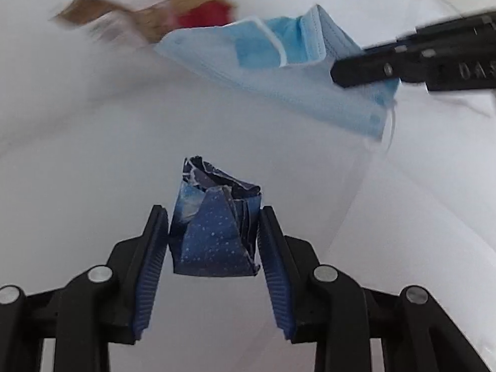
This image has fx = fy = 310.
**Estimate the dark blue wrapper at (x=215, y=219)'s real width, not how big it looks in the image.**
~3 centimeters

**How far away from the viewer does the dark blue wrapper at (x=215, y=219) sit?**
~10 centimeters

